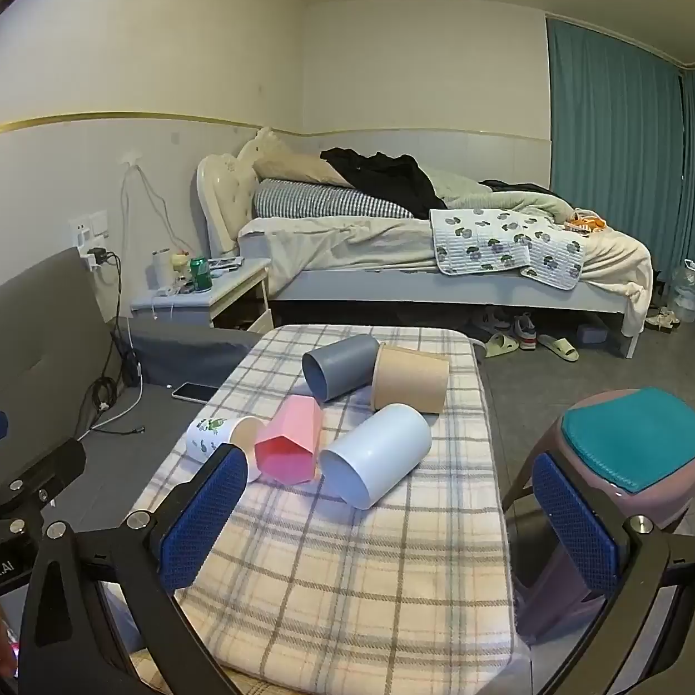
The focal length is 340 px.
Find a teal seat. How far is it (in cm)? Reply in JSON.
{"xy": [636, 438], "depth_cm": 42.4}
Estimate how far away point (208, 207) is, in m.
1.271
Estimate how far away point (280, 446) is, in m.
0.314
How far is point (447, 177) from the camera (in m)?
2.217
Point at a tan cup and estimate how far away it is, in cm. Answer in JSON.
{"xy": [411, 378], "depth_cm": 40.4}
